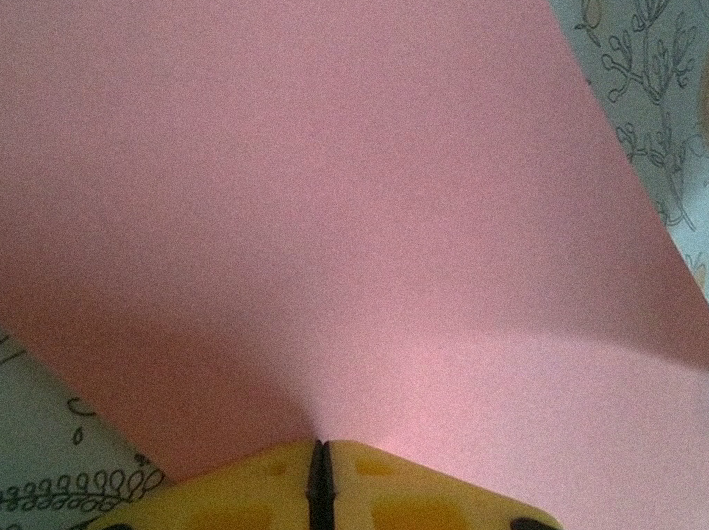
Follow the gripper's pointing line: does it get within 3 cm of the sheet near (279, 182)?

no

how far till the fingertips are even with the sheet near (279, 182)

about 0.8 cm

